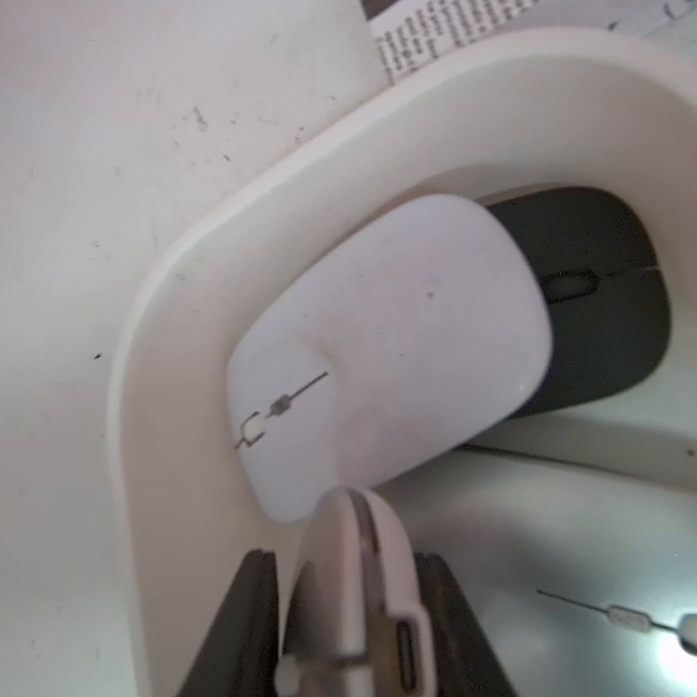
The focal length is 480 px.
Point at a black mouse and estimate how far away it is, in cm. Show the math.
Position in the image: (602, 308)
Edge pixels: (571, 187), (595, 400)
Size in the image = sqrt((595 - 571)^2 + (400 - 187)^2) = 214 px
Actual size ≈ 5.4 cm
Distance from the camera = focal length * actual size / size in the image = 480 * 5.4 / 214 = 12.1 cm
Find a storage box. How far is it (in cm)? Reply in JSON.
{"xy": [196, 248], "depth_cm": 13.5}
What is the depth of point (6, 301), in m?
0.288
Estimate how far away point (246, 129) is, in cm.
22.0
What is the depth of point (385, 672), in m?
0.062
